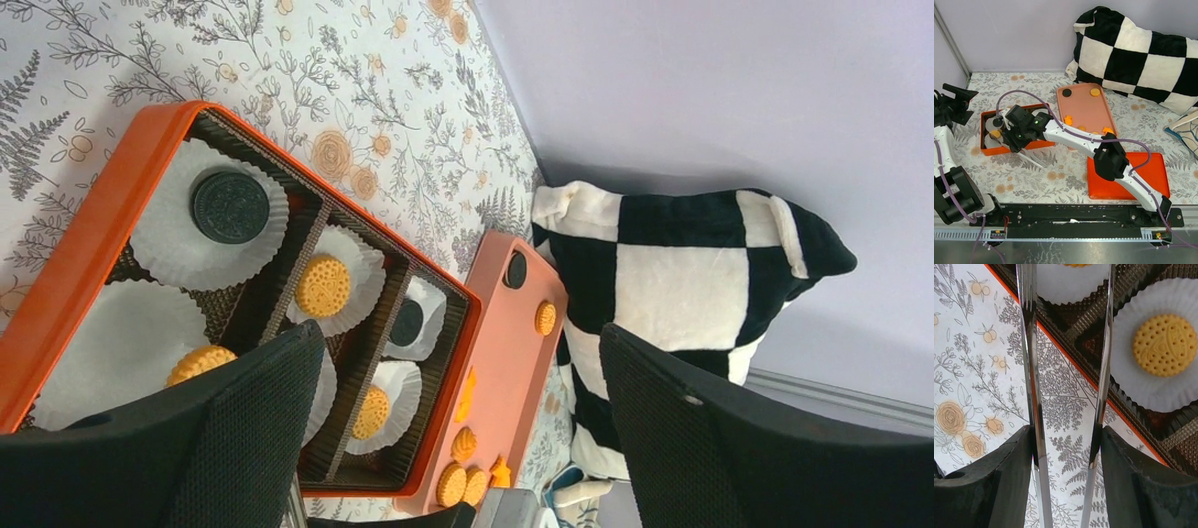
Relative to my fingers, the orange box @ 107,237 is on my left.
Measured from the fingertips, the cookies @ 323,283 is 24.6 centimetres away.
